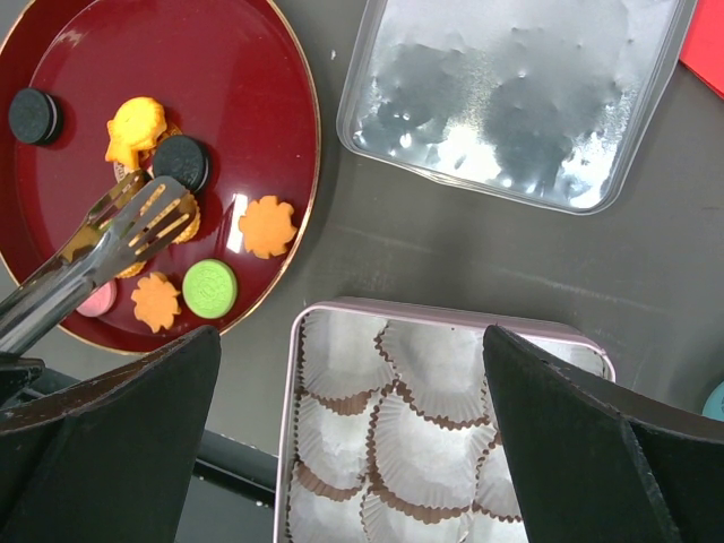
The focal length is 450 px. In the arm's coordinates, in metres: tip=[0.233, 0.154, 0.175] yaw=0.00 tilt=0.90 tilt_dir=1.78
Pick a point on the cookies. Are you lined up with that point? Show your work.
Cookies: at (268, 224)
Where the gripper would land if lowered vertically: (404, 309)
Offset right in the picture ≈ -0.100 m
Offset up in the picture ≈ 0.055 m
Picture right, in the arm's axes = (cos(yaw), sin(yaw)) = (cos(0.00), sin(0.00)) = (1.000, 0.000)
Picture up, in the arm's axes = (-sin(yaw), cos(yaw)) = (0.000, 1.000)
Move = offset right * picture right + offset up * picture up = -0.100 * (1.000, 0.000) + 0.055 * (0.000, 1.000) = (-0.100, 0.055) m
Target = tip + move = (0.233, 0.154) + (-0.100, 0.055) = (0.133, 0.209) m
Length of the move = sqrt((-0.100)^2 + 0.055^2) = 0.114 m
Lined up (within 0.02 m)? 0.114 >= 0.02, so no
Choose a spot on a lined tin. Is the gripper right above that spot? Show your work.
Lined tin: at (296, 454)
Where the gripper would land if lowered vertically: (404, 309)
Offset right in the picture ≈ -0.076 m
Offset up in the picture ≈ -0.103 m
Picture right, in the arm's axes = (cos(yaw), sin(yaw)) = (cos(0.00), sin(0.00)) = (1.000, 0.000)
Picture up, in the arm's axes = (-sin(yaw), cos(yaw)) = (0.000, 1.000)
Move = offset right * picture right + offset up * picture up = -0.076 * (1.000, 0.000) + (-0.103) * (0.000, 1.000) = (-0.076, -0.103) m
Target = tip + move = (0.233, 0.154) + (-0.076, -0.103) = (0.157, 0.051) m
Length of the move = sqrt((-0.076)^2 + (-0.103)^2) = 0.128 m
Lined up (within 0.02 m)? 0.128 >= 0.02, so no
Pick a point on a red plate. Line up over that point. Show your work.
Red plate: at (227, 68)
Where the gripper would land if lowered vertically: (404, 309)
Offset right in the picture ≈ -0.139 m
Offset up in the picture ≈ 0.174 m
Picture right, in the arm's axes = (cos(yaw), sin(yaw)) = (cos(0.00), sin(0.00)) = (1.000, 0.000)
Picture up, in the arm's axes = (-sin(yaw), cos(yaw)) = (0.000, 1.000)
Move = offset right * picture right + offset up * picture up = -0.139 * (1.000, 0.000) + 0.174 * (0.000, 1.000) = (-0.139, 0.174) m
Target = tip + move = (0.233, 0.154) + (-0.139, 0.174) = (0.094, 0.328) m
Length of the move = sqrt((-0.139)^2 + 0.174^2) = 0.223 m
Lined up before moving (within 0.02 m)? 0.223 >= 0.02, so no
